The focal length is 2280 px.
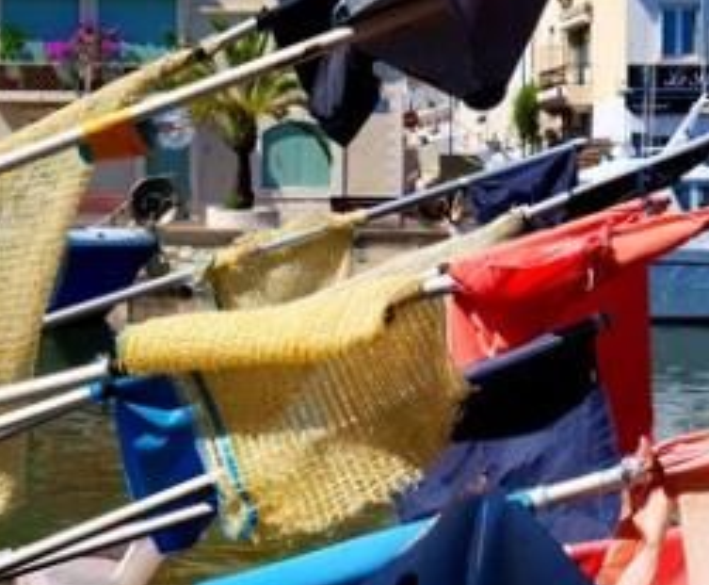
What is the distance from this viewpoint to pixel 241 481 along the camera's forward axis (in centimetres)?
390

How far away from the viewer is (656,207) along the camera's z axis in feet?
16.4

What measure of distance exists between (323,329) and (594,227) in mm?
775

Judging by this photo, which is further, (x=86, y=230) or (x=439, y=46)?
(x=86, y=230)

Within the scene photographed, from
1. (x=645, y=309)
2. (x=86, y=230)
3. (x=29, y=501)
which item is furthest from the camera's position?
(x=86, y=230)

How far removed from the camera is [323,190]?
10.2 meters

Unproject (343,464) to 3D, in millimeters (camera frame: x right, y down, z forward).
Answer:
(-19, 290, 3846)

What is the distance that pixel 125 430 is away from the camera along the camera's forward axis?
4.09 m

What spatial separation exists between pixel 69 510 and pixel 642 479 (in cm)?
599

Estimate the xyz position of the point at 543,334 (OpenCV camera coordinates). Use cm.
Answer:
(35, 8, 426)

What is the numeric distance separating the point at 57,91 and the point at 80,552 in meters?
8.02

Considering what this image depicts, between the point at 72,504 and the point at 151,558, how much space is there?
4.16m

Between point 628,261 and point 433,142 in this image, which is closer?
point 628,261

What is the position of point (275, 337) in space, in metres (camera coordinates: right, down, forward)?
(-0.13, 0.08, 3.82)

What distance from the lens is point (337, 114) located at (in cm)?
523

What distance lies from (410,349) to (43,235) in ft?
3.33

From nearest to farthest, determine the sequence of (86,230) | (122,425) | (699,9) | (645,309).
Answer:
(122,425) → (645,309) → (699,9) → (86,230)

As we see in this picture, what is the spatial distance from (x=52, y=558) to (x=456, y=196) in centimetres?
269

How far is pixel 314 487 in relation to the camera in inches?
152

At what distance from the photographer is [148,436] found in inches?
159

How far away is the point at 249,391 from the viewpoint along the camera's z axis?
386cm

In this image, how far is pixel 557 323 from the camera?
4316mm
